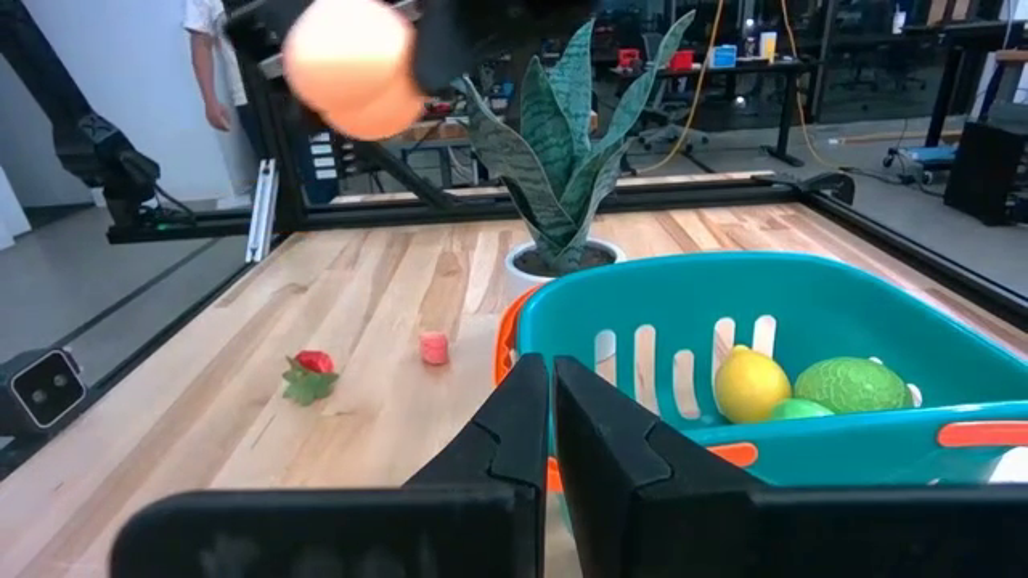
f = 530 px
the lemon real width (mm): 38
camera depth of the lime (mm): 268
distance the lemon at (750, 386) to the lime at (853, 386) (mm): 49
